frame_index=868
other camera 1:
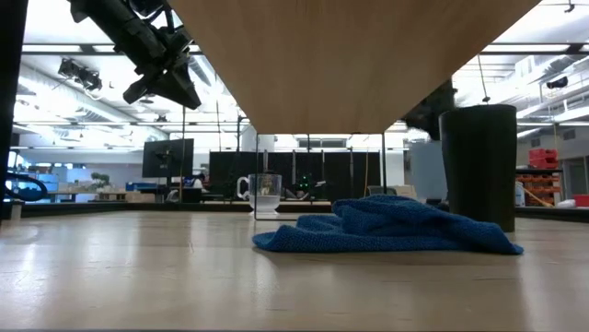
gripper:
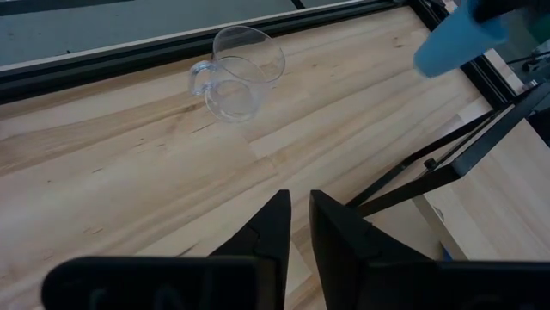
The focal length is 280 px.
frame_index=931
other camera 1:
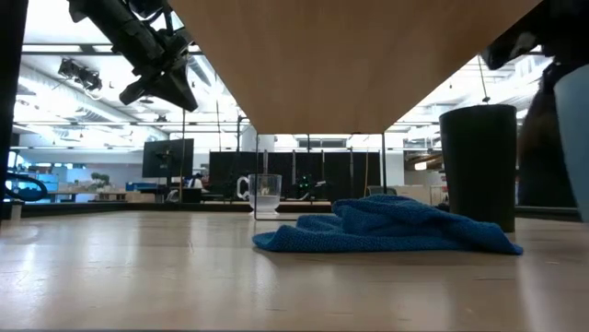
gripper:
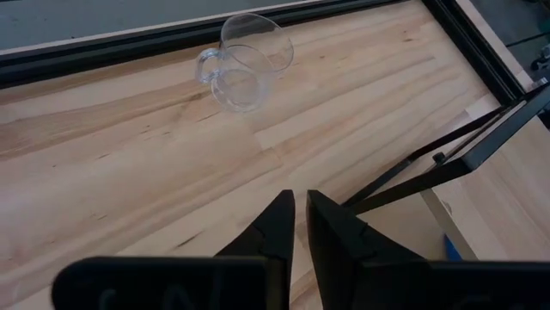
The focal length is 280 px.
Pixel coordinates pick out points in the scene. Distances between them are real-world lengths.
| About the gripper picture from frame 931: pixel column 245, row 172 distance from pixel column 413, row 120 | 29.2cm |
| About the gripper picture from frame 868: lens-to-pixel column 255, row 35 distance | 29.3cm |
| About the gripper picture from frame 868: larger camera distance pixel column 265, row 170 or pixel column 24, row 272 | pixel column 265, row 170 |
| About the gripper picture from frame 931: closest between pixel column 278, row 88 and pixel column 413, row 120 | pixel column 278, row 88 |
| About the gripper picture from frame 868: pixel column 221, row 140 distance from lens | 31.6cm |
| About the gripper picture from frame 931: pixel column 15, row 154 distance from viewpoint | 23.4cm |
